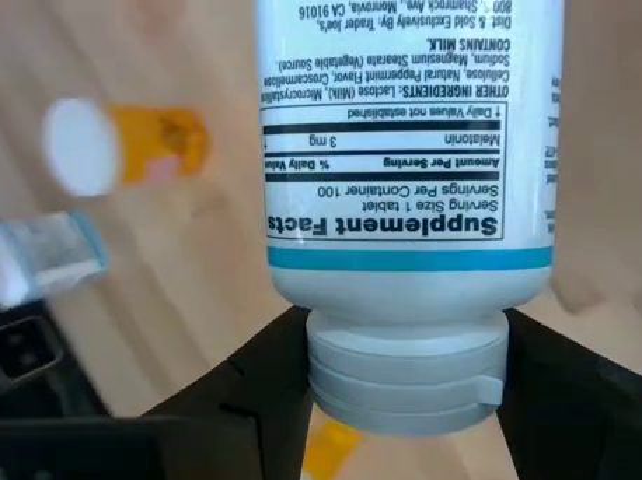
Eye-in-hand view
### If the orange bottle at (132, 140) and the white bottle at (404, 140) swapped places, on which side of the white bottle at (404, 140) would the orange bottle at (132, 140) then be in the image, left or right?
right

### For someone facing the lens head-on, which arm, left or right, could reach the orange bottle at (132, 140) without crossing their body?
right

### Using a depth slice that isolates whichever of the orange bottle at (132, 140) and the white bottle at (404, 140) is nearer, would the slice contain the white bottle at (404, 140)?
yes

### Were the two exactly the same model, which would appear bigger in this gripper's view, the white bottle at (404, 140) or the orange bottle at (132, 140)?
the white bottle

